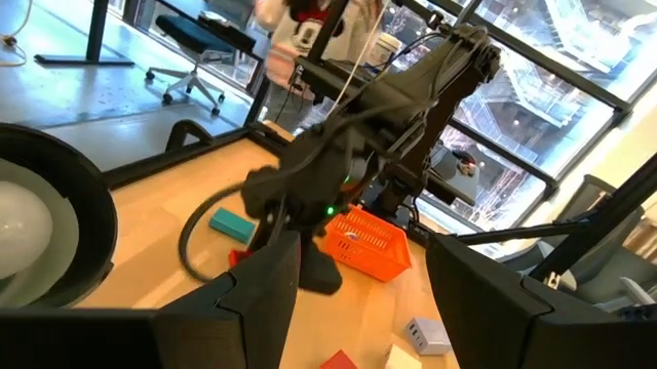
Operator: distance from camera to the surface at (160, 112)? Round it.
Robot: ~2.54 meters.
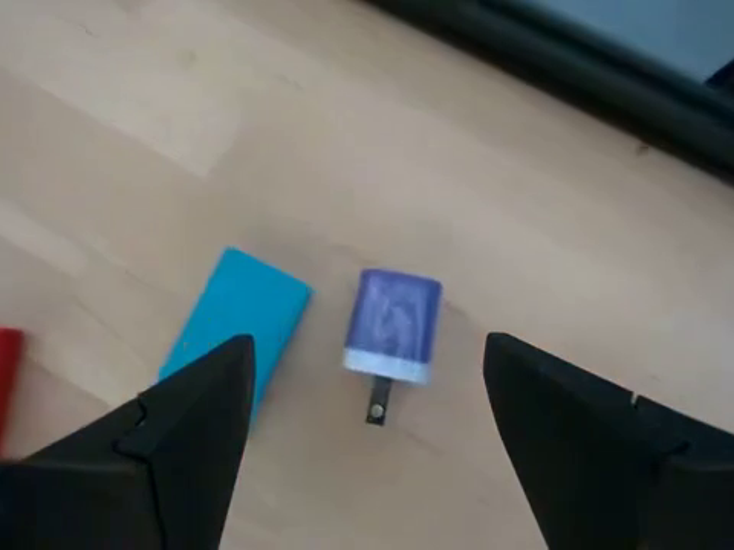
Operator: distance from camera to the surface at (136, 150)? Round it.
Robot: ~0.19 meters.
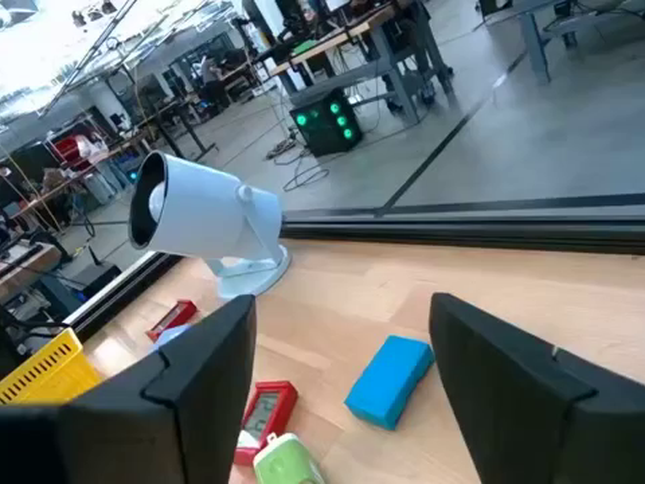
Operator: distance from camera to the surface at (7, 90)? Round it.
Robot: ~3.75 meters.
